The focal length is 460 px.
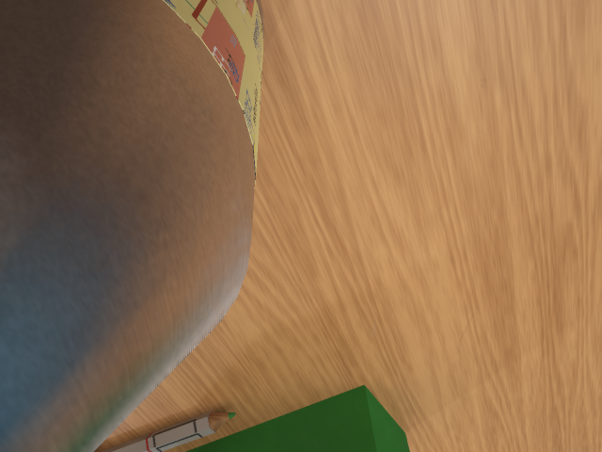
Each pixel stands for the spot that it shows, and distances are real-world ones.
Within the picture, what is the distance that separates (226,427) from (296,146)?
0.164m

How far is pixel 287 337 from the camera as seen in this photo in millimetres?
198

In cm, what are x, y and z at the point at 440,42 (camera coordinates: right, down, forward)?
(3.9, -5.1, 12.8)

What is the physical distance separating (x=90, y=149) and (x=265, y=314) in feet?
0.531

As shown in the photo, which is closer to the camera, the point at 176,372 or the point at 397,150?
the point at 397,150

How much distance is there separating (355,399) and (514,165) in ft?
0.427

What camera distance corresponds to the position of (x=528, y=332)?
8.05 inches

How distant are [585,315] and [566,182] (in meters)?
0.076

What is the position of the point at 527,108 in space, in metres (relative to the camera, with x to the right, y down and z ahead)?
(0.070, -0.036, 0.141)

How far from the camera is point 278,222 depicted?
16.2cm

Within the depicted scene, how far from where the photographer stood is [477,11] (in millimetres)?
124

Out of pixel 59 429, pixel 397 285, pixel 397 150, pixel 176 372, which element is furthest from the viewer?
pixel 176 372

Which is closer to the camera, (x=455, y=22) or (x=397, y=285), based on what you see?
(x=455, y=22)

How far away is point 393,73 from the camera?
5.22 inches

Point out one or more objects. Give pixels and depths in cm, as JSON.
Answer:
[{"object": "bottle", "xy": [118, 201], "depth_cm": 3.4}]

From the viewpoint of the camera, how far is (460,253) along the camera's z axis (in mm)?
175

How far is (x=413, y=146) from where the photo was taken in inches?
5.78

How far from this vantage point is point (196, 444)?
0.807 ft
